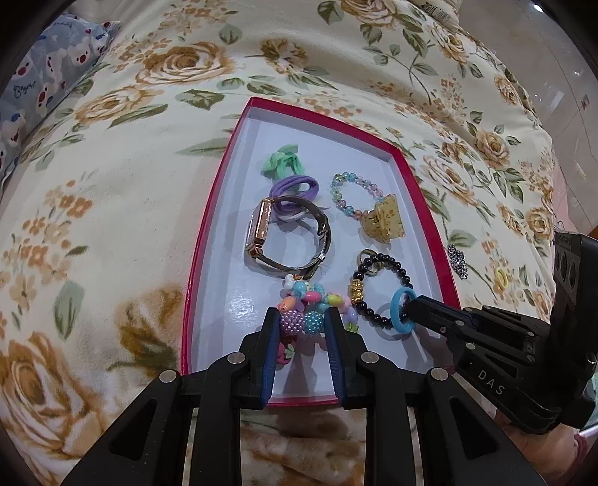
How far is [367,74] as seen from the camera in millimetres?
379

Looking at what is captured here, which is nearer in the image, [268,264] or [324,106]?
[268,264]

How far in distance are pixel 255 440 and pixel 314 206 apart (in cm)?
16.5

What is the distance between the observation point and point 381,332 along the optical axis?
16.5 cm

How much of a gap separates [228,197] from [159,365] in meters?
0.134

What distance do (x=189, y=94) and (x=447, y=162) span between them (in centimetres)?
50.9

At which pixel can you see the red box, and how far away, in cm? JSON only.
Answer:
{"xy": [209, 209], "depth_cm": 13.4}

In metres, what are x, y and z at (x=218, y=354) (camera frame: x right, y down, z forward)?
(-0.049, 0.057, 0.119)

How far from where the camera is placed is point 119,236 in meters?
0.143

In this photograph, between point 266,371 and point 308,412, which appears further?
point 308,412

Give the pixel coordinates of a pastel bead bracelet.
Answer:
[355, 196]

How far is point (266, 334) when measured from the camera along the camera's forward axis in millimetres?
97

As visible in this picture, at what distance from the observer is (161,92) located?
247mm

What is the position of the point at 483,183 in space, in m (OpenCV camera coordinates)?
(0.473, -0.192, 0.446)

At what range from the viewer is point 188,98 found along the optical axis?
25.7 cm

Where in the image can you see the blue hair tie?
[401, 310]

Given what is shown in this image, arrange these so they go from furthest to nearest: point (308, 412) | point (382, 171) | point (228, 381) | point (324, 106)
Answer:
point (324, 106) → point (382, 171) → point (308, 412) → point (228, 381)

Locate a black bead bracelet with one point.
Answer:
[381, 288]

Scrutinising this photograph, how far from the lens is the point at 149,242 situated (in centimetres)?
14.3

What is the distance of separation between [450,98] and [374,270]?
606mm

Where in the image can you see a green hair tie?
[281, 163]

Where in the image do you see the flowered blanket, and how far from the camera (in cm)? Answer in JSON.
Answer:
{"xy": [111, 186], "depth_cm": 16.0}

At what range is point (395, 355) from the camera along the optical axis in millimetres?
160
